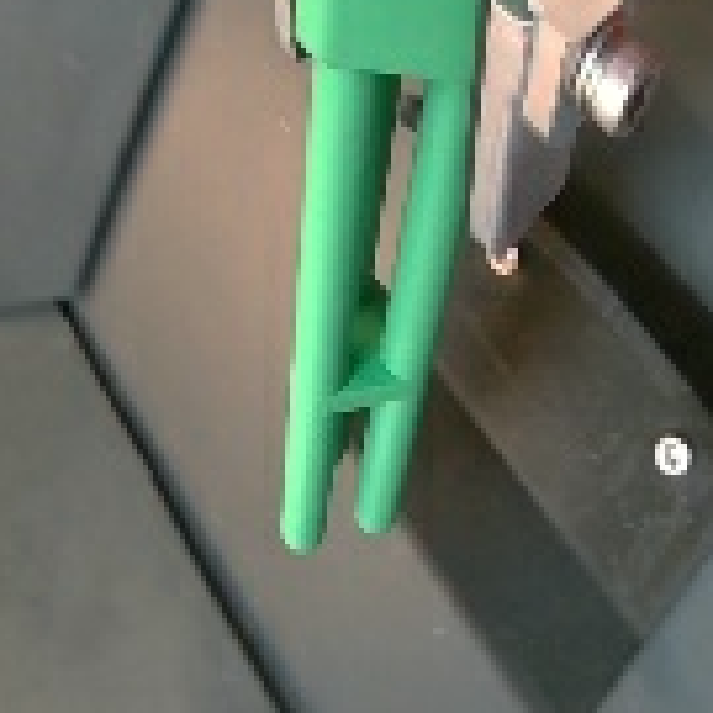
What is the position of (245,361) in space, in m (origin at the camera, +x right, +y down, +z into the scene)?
(-0.051, 0.001, 0.388)

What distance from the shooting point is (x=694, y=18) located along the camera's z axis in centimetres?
25.2

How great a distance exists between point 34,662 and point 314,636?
0.443 ft

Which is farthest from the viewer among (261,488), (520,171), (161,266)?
(161,266)

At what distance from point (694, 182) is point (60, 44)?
29.5 centimetres

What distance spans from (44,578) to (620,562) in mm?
277

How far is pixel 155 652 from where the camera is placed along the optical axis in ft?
1.30

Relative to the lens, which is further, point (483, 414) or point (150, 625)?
point (150, 625)

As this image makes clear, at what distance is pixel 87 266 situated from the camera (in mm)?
455

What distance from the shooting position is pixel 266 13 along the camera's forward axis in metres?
0.36

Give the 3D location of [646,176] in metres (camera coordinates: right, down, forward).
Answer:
(0.096, -0.045, 0.267)

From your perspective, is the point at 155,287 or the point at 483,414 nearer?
the point at 483,414

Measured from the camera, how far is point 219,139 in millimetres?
385

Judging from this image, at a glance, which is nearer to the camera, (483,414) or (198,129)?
(483,414)

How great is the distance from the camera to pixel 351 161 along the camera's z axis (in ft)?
0.45

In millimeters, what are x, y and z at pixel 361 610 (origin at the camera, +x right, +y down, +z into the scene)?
(3, 80, 359)

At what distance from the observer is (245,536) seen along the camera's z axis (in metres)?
0.40

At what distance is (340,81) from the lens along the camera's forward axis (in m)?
0.13

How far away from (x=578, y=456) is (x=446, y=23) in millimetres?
190

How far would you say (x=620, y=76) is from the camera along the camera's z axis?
0.318 ft

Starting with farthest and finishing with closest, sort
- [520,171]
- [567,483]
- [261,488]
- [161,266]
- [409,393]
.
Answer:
1. [161,266]
2. [261,488]
3. [567,483]
4. [409,393]
5. [520,171]

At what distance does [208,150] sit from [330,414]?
240 millimetres

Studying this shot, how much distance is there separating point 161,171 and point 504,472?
0.703 ft
